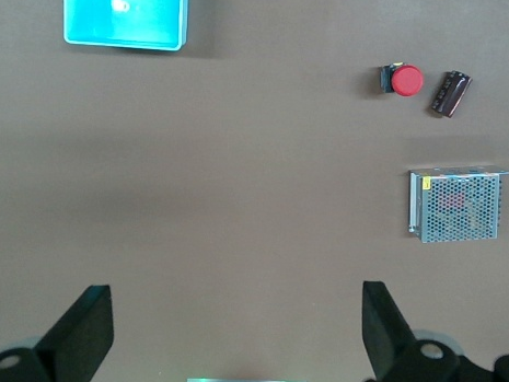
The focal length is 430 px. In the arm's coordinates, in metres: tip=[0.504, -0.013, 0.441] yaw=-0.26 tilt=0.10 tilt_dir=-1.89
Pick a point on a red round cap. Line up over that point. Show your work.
Red round cap: pixel (407, 79)
Where the gripper would land: (260, 117)
Error right in the picture ≈ 0.184 m
Error up in the picture ≈ 0.057 m
Picture right, in the arm's axes = (cos(yaw), sin(yaw)) = (cos(-0.26), sin(-0.26)) = (0.966, -0.257)
Picture up, in the arm's axes = (-sin(yaw), cos(yaw)) = (0.257, 0.966)
Move = error right × picture right + error up × picture up = 0.184 × (0.966, -0.257) + 0.057 × (0.257, 0.966) = (0.192, 0.008) m
Target = tip + move = (0.504, -0.013) + (0.192, 0.008) = (0.696, -0.005) m
Distance to move = √(0.192² + 0.008²) = 0.192 m
Lined up before moving (within 0.02 m)? 0.192 ≥ 0.02, so no
